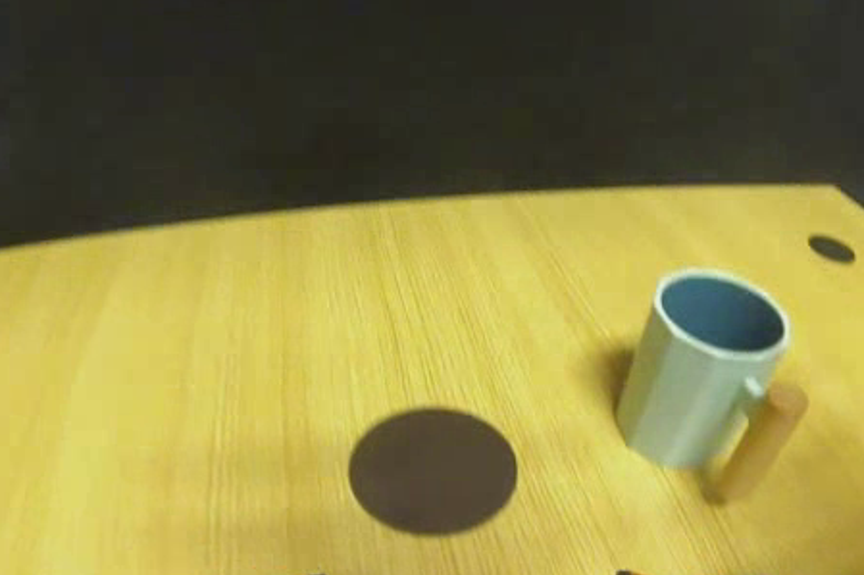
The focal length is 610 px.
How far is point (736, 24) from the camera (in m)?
0.45
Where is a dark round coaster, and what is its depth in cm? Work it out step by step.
Pixel: (433, 458)
Endpoints: (349, 471), (516, 471)
Size in pixels = 516 - 349 = 167 px
Actual size ≈ 9.0 cm
Depth = focal length * actual size / size in pixels = 610 * 9.0 / 167 = 32.9 cm
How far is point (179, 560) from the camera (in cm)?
25.8
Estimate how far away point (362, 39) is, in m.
0.41
